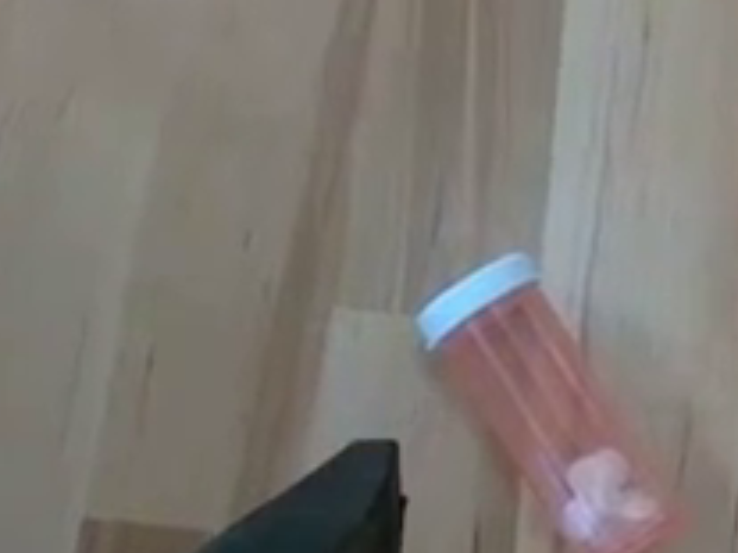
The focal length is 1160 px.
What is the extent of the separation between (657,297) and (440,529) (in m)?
0.068

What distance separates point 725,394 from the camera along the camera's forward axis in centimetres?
23.9

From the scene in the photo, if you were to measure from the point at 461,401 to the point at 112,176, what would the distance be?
91 mm

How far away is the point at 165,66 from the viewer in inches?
10.59

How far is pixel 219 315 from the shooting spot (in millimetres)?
251

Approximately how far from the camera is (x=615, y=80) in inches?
10.31

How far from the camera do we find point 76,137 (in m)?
0.265

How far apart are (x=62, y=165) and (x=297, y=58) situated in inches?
2.24

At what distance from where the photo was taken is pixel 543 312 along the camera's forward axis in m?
0.240

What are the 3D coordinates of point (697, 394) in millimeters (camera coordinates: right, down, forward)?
(70, 25, 240)

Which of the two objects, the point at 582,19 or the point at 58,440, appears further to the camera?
the point at 582,19

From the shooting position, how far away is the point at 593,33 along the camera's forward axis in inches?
10.46

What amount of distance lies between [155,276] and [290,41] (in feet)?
0.205

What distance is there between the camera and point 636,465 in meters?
0.230

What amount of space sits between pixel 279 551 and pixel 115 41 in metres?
0.210

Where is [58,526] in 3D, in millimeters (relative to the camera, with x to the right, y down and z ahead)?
(-61, 50, 240)

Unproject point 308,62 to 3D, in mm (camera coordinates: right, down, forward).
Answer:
(-13, -48, 267)

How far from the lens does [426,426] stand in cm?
24.1
